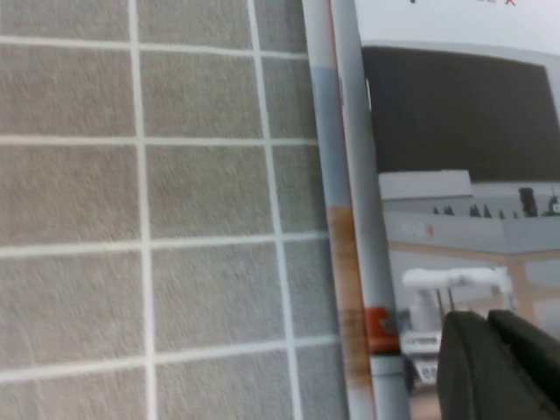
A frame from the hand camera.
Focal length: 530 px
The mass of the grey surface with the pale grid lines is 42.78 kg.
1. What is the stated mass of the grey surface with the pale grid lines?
42.78 kg
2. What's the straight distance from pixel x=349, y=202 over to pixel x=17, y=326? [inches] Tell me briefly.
roughly 4.7 inches
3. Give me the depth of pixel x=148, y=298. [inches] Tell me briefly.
Approximately 7.0 inches.
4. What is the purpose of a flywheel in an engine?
A flywheel stores rotational energy and smooths out variations in the engine's speed.
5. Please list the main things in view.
Grey gridded surface, item with printed picture, dark gripper tips
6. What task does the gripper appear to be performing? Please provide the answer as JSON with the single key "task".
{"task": "reaching toward or handling a flat item with a printed picture on it"}
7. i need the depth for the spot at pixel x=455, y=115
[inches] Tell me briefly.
Roughly 8.4 inches.
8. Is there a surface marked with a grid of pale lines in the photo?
Yes, a grey surface with a grid of pale lines is visible.
